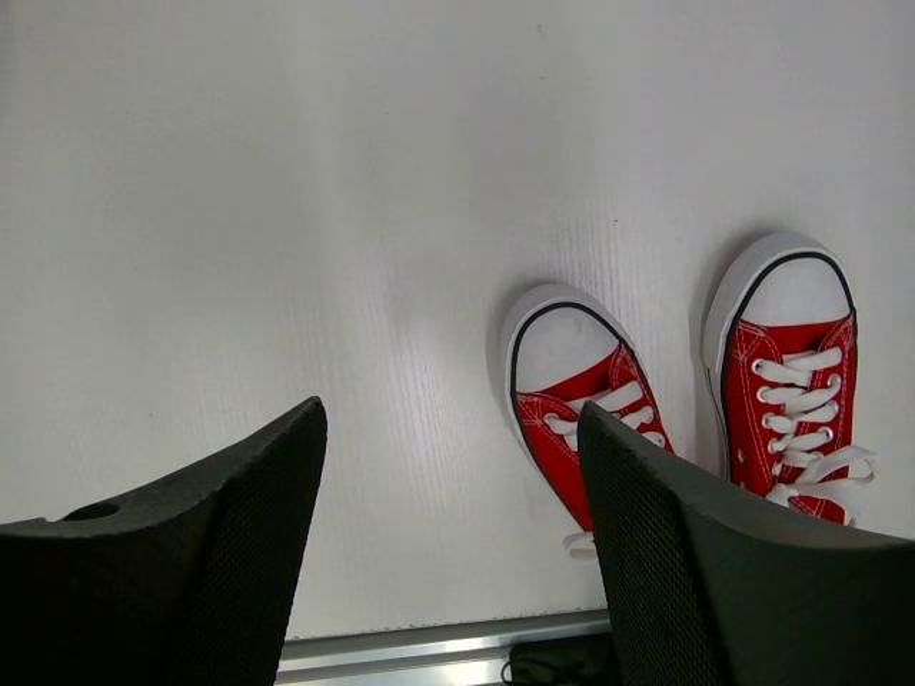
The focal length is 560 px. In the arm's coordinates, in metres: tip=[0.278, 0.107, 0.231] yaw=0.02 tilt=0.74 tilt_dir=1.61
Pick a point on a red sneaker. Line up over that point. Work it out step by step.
Red sneaker: at (779, 342)
Where the gripper would land: (460, 325)
Gap right in the image ≈ 0.186 m
Gap up in the image ≈ -0.003 m
Image right, in the arm's axes = (cos(yaw), sin(yaw)) = (cos(0.02), sin(0.02)) = (1.000, 0.020)
Image up, in the arm's axes = (-sin(yaw), cos(yaw)) = (-0.020, 1.000)
Move = gap right × image right + gap up × image up = 0.186 × (1.000, 0.020) + (-0.003) × (-0.020, 1.000) = (0.186, 0.001) m
New position = tip + move = (0.278, 0.107) + (0.186, 0.001) = (0.464, 0.108) m
Distance to move = √(0.186² + 0.001²) = 0.186 m
Already lined up (within 0.02 m)? 0.186 ≥ 0.02, so no
